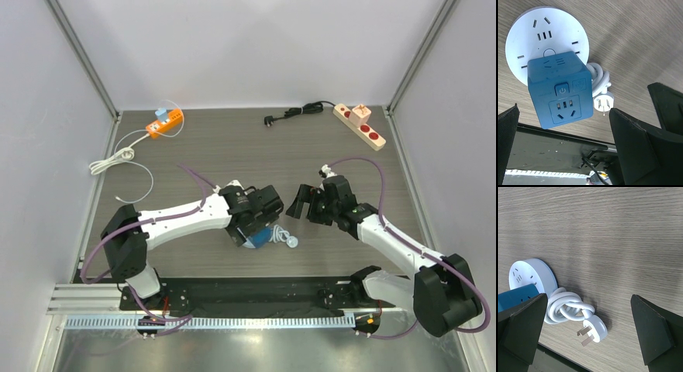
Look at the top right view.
**Robot, is the white round socket disc located at (527, 38) under 4 cm from your finger tips? True or false?**
False

**how far ahead along the gripper direction is the blue plastic cube plug located at (560, 96)
(in centimeters)**
0.9 cm

**side-to-side offset of the blue plastic cube plug located at (560, 96) from fingertips
(in centimeters)**
Left by 0.4 cm

